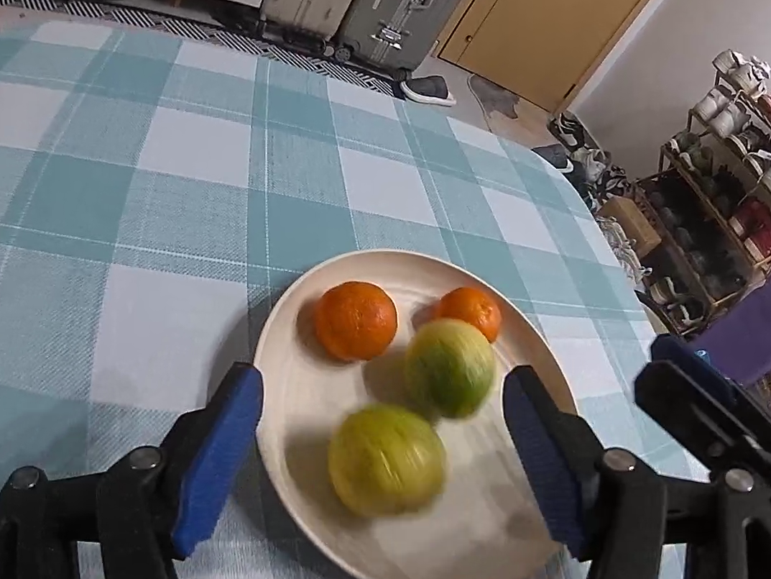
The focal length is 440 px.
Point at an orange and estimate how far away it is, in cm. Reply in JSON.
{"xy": [357, 321], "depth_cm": 21.8}
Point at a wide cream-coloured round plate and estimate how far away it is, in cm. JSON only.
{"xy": [481, 539], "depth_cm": 19.9}
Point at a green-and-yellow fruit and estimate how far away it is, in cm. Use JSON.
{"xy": [385, 454], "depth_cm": 16.1}
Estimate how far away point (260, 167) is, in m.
0.310
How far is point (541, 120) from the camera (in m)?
2.407
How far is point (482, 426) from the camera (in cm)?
25.0
